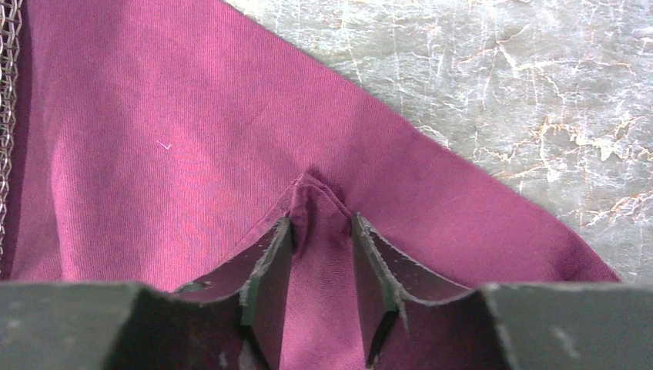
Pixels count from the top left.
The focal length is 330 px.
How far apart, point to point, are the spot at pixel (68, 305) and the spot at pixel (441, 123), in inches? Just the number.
5.6
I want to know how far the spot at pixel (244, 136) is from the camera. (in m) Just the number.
0.142
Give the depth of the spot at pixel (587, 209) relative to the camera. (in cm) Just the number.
15.6
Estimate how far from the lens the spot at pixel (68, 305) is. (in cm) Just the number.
3.3
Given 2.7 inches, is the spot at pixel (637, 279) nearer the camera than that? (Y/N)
N
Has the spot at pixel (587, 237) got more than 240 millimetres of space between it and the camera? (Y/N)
N
